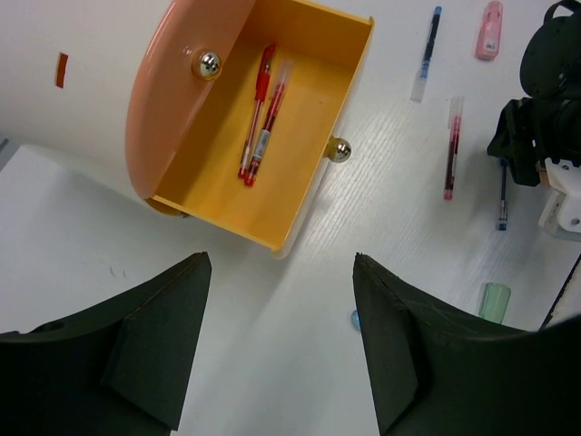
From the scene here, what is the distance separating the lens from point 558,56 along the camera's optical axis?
0.26 m

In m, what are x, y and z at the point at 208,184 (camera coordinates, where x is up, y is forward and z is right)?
(0.034, 0.364, -0.088)

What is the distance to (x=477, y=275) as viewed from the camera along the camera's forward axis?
0.44 meters

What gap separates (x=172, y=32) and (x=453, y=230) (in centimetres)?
37.9

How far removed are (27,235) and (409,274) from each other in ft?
1.64

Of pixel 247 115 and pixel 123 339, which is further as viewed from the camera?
pixel 247 115

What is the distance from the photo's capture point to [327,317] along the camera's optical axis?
435 mm

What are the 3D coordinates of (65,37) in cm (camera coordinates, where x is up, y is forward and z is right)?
(11.9, 23.1, -15.0)

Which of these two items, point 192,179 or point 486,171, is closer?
point 192,179

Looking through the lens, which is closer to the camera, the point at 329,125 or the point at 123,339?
the point at 123,339

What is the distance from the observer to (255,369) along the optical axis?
429 millimetres

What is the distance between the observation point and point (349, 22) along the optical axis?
315 mm

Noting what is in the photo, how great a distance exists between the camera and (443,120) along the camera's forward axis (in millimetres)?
470

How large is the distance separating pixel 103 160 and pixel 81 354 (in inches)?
9.15

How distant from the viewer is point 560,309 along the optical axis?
0.42m

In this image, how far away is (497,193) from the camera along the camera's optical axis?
17.77 inches

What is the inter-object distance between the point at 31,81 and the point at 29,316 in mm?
339

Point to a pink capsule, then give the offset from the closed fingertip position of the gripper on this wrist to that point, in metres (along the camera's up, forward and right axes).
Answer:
(489, 18), offset (0.293, 0.335, 0.276)
